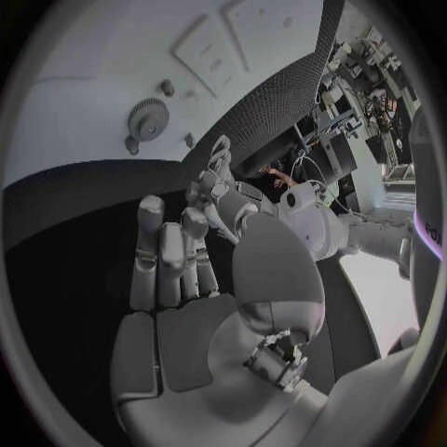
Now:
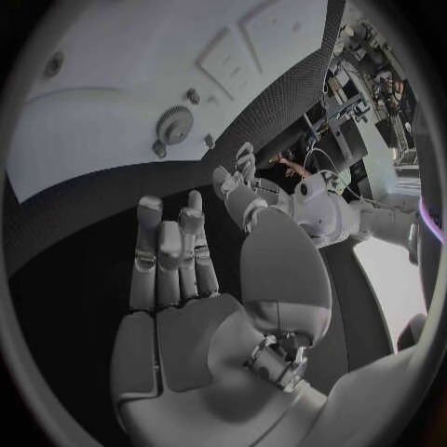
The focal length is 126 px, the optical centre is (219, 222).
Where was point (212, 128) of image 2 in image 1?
[193, 127]
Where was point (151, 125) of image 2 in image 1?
[121, 117]
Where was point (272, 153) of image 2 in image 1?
[261, 162]
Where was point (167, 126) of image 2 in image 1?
[138, 119]
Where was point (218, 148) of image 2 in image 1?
[202, 150]
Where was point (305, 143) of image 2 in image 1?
[295, 155]
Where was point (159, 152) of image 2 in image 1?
[131, 148]
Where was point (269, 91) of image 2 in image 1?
[258, 93]
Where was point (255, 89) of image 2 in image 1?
[241, 88]
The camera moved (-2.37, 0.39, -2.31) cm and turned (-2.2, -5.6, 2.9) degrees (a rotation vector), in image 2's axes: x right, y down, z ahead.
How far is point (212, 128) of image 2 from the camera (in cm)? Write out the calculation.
Match in image 1: (193, 127)
Lens distortion: too large to triangulate
Depth ≈ 24.8 cm
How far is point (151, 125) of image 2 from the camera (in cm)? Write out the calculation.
Match in image 1: (121, 117)
Lens distortion: too large to triangulate
Depth ≈ 14.3 cm
